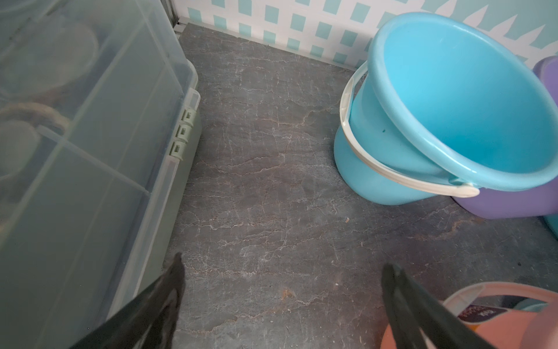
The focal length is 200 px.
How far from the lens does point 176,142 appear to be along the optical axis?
0.205m

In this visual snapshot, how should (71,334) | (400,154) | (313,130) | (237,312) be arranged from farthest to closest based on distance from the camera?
(313,130)
(237,312)
(400,154)
(71,334)

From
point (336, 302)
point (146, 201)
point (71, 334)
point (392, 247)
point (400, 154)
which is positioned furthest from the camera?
point (392, 247)

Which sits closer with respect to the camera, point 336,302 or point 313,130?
point 336,302

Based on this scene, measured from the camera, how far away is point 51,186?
105 millimetres

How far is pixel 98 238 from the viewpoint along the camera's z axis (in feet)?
0.443

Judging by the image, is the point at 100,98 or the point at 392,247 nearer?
the point at 100,98

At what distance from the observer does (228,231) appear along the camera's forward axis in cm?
28.5

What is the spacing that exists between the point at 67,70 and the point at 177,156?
3.84 inches

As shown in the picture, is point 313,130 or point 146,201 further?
point 313,130

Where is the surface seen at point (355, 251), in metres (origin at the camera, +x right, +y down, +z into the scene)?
(0.116, 0.118, 0.303)

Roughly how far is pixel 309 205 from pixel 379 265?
0.443 feet

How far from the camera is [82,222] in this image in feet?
0.404

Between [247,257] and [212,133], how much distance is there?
0.665 feet

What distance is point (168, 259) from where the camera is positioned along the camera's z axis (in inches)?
10.23

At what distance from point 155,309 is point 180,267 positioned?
0.020 meters

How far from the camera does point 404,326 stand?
76 millimetres

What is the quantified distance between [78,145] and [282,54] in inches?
16.74

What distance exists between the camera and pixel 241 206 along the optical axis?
0.988 ft

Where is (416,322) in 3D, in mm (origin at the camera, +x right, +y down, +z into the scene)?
(48, 51, 69)

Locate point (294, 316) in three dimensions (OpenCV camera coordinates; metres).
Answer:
(0.019, 0.181, 0.258)

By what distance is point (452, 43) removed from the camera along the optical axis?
264mm

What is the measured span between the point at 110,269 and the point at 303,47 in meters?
0.521
